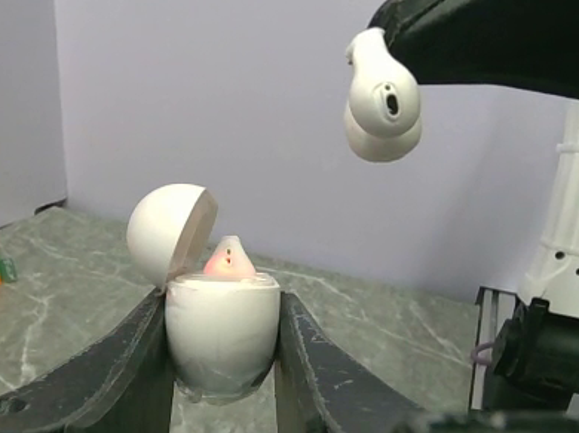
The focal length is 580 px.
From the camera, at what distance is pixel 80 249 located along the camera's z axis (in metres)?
0.841

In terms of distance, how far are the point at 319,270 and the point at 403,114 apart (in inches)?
29.51

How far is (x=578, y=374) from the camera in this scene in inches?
18.57

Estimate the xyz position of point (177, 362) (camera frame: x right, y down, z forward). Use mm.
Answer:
(-23, 30, 118)

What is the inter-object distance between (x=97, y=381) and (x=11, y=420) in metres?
0.019

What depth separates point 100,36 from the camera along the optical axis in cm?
89.8

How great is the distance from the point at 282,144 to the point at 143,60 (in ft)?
0.838

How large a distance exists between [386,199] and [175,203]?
0.730 m

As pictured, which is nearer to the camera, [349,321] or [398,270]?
[349,321]

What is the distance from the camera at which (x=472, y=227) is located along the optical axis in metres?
0.805

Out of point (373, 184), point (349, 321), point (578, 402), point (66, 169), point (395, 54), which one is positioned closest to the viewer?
point (395, 54)

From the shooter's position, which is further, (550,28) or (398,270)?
(398,270)

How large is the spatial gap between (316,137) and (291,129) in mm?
38

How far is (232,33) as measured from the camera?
0.824m

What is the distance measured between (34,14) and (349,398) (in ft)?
3.114

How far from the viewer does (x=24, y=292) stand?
0.718 metres

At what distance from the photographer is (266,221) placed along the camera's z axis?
35.68 inches

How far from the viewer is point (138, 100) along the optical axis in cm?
91.1

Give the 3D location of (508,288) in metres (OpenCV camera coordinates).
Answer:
(0.300, 0.100, 0.817)

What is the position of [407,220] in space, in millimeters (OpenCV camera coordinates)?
(165, 6, 831)

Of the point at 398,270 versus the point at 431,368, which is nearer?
the point at 431,368

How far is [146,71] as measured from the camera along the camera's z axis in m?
0.891

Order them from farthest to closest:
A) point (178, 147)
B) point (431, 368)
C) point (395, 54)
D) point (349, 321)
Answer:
1. point (178, 147)
2. point (349, 321)
3. point (431, 368)
4. point (395, 54)
